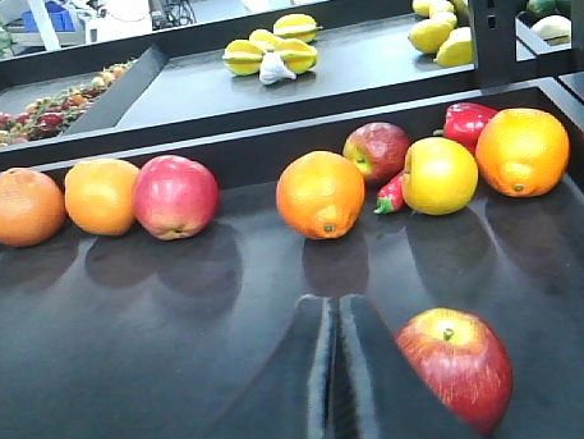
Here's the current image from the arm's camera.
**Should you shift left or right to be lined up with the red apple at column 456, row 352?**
Right!

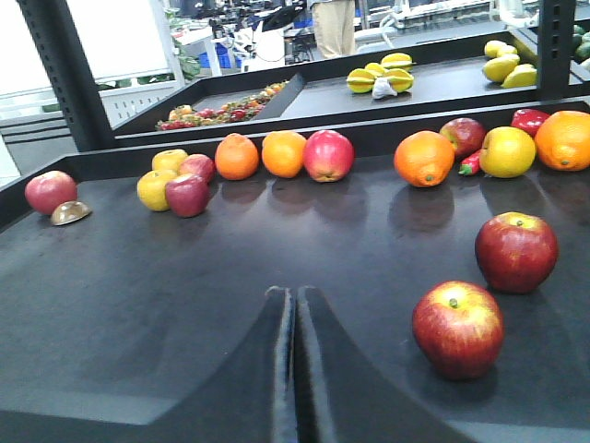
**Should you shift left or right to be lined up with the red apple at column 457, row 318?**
Right!

